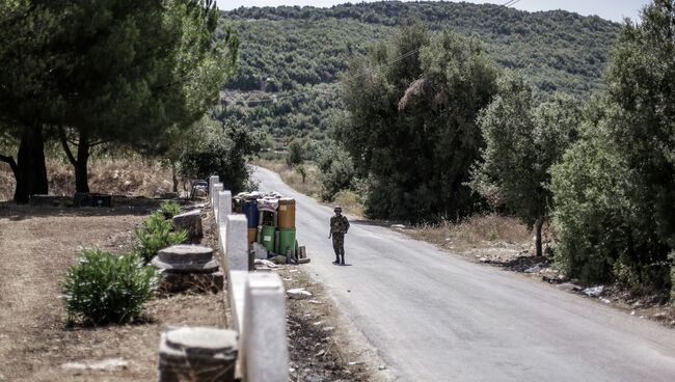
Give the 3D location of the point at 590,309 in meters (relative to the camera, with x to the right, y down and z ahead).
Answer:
(5.15, 2.42, 15.17)

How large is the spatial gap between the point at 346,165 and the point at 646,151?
42.7 m

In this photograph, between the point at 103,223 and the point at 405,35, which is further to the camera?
the point at 405,35

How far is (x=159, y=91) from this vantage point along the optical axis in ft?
104

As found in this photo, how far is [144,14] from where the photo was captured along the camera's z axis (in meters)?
30.0

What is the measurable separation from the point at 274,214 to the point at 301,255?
143cm

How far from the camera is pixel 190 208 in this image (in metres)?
26.3

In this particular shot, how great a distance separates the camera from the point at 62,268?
13.3 metres

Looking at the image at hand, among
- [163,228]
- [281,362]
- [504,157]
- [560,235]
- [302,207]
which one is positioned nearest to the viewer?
[281,362]

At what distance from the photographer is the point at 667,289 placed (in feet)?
51.1

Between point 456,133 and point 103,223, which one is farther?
point 456,133

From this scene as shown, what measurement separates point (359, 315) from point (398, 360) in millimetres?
3058

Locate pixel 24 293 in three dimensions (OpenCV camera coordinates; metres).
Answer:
(-4.62, 1.51, 10.99)

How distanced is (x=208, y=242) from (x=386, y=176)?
80.1 feet

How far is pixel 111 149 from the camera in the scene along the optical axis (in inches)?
1449

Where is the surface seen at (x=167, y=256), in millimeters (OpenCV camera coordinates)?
(-2434, 945, 10688)

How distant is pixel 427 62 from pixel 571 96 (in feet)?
48.2

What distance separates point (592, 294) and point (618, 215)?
6.26 feet

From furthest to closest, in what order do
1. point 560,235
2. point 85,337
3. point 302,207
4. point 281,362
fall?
point 302,207 > point 560,235 > point 85,337 > point 281,362

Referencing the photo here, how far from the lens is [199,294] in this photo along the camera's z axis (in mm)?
10602

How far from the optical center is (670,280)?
15188 mm

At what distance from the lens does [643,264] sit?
17.0 metres

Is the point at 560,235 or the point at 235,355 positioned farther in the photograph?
the point at 560,235
